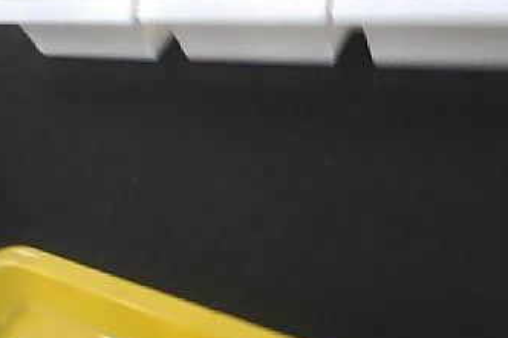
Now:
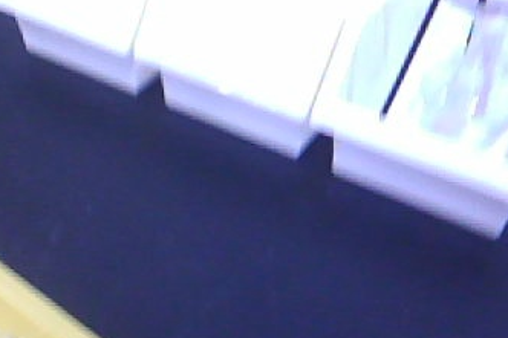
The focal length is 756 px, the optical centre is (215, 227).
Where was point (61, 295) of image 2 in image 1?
[127, 267]
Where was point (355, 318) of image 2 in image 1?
[438, 200]
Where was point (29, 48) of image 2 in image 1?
[43, 52]
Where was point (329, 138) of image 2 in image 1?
[360, 31]
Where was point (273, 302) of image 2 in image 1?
[344, 210]
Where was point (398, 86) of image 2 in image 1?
out of view
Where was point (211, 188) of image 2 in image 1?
[253, 123]
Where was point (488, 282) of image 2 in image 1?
out of view
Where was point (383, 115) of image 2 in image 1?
out of view
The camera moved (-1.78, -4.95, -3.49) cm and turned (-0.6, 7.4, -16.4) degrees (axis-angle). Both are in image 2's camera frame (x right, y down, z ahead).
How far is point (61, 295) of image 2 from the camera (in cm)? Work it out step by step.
In image 1: (127, 267)
Lens distortion: small
Without the rotation = (127, 267) rotated by (0.6, -7.4, 16.4) degrees = (20, 219)
Disparity in y = 219 − 295 = -76 px
Pixels from centre = 219 − 227 = -8 px
Depth = (focal length × move down − pixels from centre × move ahead) ÷ disparity = (756 × (-4.95) − (-8) × (-3.49)) ÷ (-76) = (-3742.2 − 27.92) ÷ (-76) = -3770.12 ÷ (-76) = 49.6 cm
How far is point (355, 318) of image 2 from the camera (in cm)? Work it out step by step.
In image 1: (438, 200)
Lens distortion: small
Without the rotation = (438, 200) rotated by (0.6, -7.4, 16.4) degrees = (336, 242)
Disparity in y = 242 − 318 = -76 px
Pixels from centre = 242 − 227 = 15 px
Depth = (focal length × move down − pixels from centre × move ahead) ÷ disparity = (756 × (-4.95) − 15 × (-3.49)) ÷ (-76) = (-3742.2 − (-52.35)) ÷ (-76) = -3689.85 ÷ (-76) = 48.6 cm
